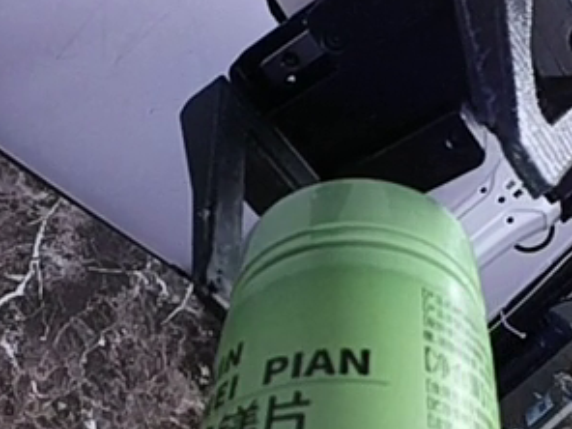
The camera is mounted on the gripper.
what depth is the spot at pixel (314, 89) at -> approx. 7.9 inches
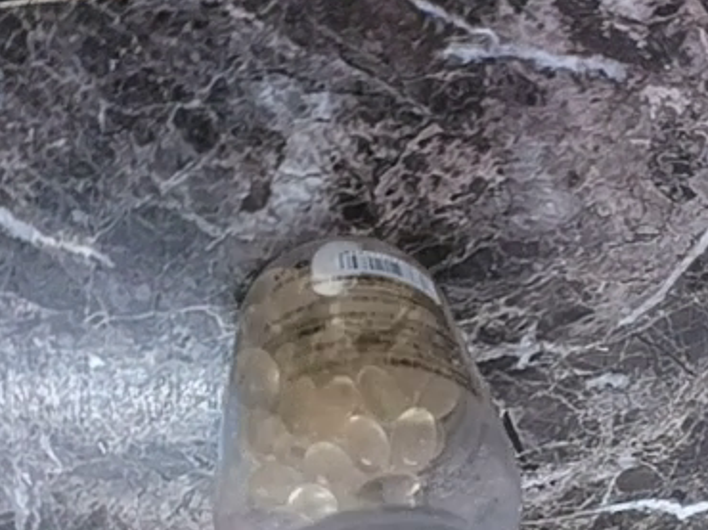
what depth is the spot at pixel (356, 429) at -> approx. 3.6 inches
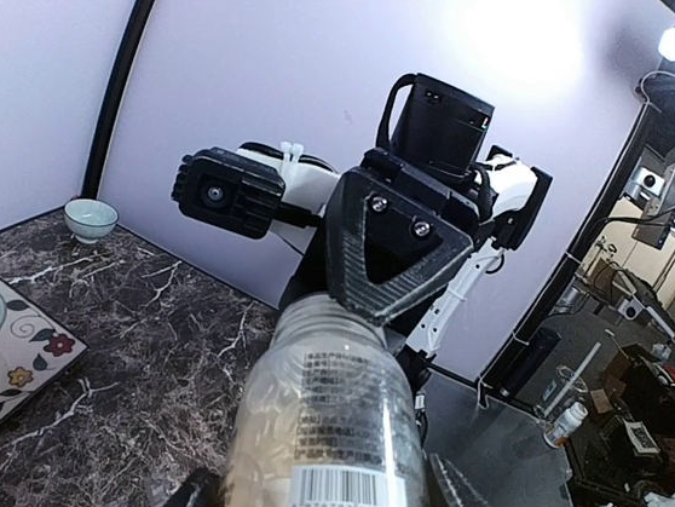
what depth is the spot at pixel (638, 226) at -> approx. 25.3 inches
